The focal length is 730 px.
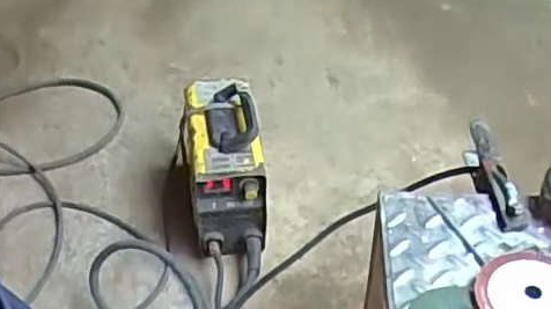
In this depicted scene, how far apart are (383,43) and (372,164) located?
0.229 metres

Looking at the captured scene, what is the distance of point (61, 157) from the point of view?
1.245 metres

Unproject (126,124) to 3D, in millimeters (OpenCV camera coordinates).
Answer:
(-277, -56, 1346)

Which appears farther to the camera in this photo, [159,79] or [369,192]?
[159,79]

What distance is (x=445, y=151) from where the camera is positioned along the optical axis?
1251mm

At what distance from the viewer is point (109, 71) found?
4.616 feet

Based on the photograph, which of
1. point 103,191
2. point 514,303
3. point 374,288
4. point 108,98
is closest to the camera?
point 514,303

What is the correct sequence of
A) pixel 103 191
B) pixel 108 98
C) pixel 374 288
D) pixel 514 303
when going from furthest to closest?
pixel 108 98 > pixel 103 191 > pixel 374 288 > pixel 514 303

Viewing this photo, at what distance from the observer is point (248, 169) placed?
3.326ft

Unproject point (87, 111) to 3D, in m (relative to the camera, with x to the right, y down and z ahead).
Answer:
(-0.342, -0.078, 1.314)

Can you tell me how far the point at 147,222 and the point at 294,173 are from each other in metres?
0.264

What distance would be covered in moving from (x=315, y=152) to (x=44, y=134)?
48.9 centimetres

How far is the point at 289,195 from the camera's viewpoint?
1.190 meters

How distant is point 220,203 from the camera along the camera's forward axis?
103.2 cm

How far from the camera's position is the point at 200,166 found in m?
1.017

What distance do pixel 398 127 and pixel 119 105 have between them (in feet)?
1.697

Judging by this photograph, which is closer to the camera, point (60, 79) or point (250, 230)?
point (250, 230)

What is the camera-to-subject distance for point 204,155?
102.4 centimetres

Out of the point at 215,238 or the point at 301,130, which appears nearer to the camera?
the point at 215,238

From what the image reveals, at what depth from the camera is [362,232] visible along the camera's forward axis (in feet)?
3.690

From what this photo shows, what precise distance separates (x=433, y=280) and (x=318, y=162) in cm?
54.3

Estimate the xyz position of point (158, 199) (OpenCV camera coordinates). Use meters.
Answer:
(-0.192, 0.074, 1.184)

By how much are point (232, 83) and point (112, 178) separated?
28.2 centimetres
